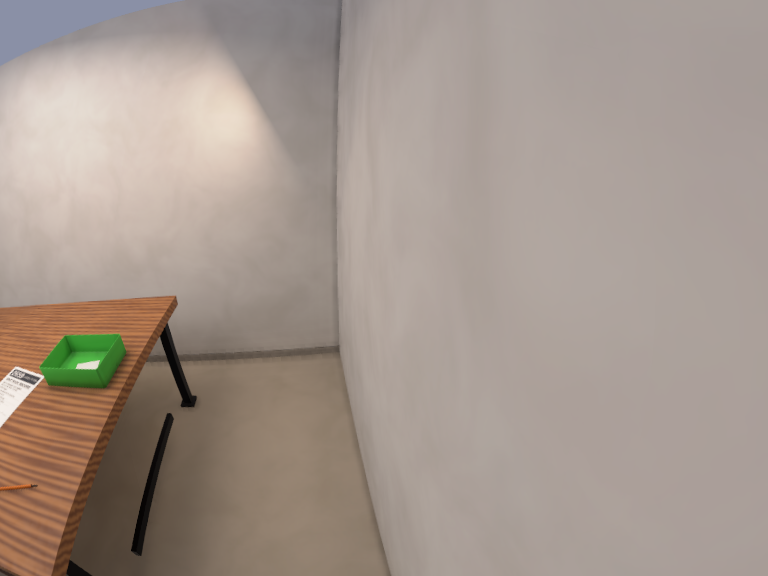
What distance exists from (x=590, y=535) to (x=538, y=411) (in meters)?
0.13

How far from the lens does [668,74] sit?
12.3cm

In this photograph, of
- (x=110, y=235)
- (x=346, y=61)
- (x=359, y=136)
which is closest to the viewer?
(x=359, y=136)

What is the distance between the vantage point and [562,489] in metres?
0.24

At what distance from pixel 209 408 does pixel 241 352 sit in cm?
56.6

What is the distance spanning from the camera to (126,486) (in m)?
1.31

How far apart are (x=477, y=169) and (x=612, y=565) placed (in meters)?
0.41

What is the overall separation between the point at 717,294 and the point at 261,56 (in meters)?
2.22

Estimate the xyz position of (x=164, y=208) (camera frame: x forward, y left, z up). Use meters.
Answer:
(1.877, 1.413, 0.512)

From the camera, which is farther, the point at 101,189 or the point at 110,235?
the point at 110,235

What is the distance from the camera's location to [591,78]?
0.602 feet

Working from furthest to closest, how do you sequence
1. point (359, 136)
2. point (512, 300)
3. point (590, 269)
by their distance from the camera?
point (359, 136) > point (512, 300) > point (590, 269)

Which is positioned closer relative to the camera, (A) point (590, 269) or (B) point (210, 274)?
(A) point (590, 269)

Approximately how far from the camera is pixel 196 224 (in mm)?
1979

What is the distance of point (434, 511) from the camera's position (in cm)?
58.0

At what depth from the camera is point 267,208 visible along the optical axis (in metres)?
2.05

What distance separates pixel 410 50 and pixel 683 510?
0.73 meters

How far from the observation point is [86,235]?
1.78 meters

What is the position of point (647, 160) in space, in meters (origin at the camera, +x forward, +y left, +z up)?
(0.156, -0.158, 0.077)

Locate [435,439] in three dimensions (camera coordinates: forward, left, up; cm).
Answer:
(56.8, -9.1, -26.8)

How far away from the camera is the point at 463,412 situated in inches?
17.76

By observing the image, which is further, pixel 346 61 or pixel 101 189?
pixel 101 189

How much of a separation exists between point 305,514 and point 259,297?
4.768 ft
